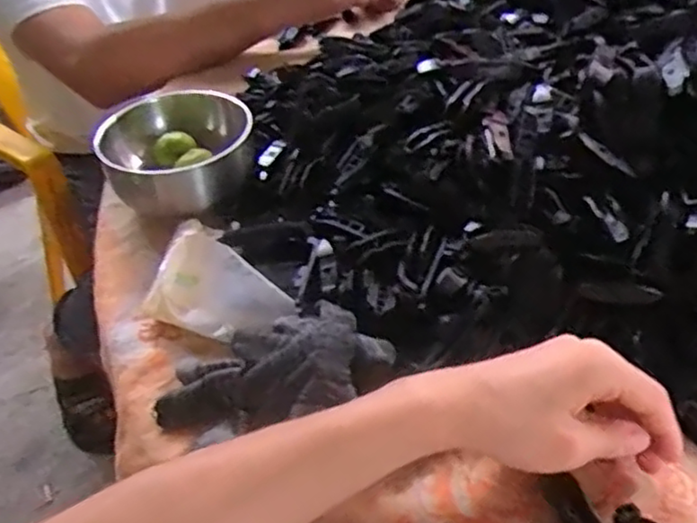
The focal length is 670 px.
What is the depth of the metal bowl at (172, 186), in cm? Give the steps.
Endpoints: (93, 151), (252, 151)
Real size ≈ 13.6 cm
Apparent size = 252 - 93 = 159 px
Depth = focal length * real size / apparent size = 670 * 13.6 / 159 = 57.3 cm
